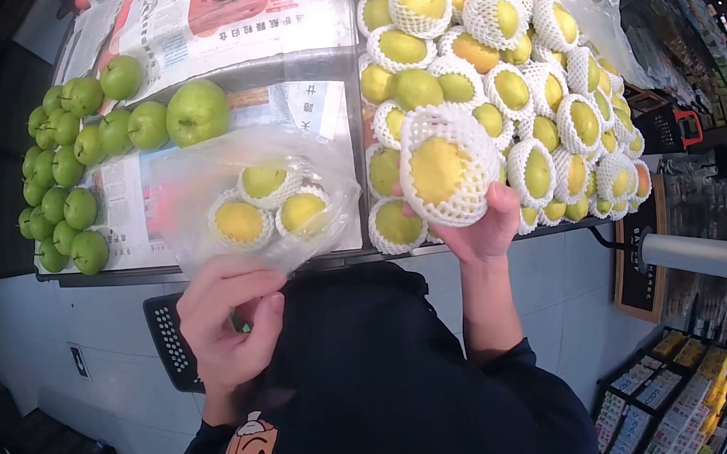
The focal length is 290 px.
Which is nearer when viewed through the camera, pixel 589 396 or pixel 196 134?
pixel 196 134

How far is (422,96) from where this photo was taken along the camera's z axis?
326mm

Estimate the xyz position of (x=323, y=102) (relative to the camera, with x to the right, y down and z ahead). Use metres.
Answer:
(-0.058, -0.181, 0.392)

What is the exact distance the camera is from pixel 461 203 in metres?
0.209

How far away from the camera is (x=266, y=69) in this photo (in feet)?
1.199

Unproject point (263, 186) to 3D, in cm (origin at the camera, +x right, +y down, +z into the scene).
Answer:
(-13.4, -5.5, 37.3)

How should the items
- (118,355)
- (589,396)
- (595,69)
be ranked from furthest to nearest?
(589,396) → (118,355) → (595,69)

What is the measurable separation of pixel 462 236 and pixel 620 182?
40.3 cm

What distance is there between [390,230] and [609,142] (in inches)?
18.27

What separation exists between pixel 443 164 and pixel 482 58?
0.873ft

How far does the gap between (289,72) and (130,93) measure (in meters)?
0.274

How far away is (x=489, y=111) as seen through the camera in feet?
1.236

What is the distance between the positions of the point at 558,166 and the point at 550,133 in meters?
0.053

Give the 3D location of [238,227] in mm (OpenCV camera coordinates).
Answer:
(-166, 0, 360)

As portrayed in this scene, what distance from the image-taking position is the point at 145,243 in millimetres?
386

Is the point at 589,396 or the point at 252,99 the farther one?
the point at 589,396

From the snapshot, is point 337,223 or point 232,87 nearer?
point 337,223

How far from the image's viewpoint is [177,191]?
24.1cm

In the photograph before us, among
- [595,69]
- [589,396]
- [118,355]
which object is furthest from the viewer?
[589,396]

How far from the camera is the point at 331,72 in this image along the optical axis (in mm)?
381

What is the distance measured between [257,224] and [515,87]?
41.7cm

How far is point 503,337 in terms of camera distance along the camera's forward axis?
0.318 m

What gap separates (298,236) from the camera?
335 mm
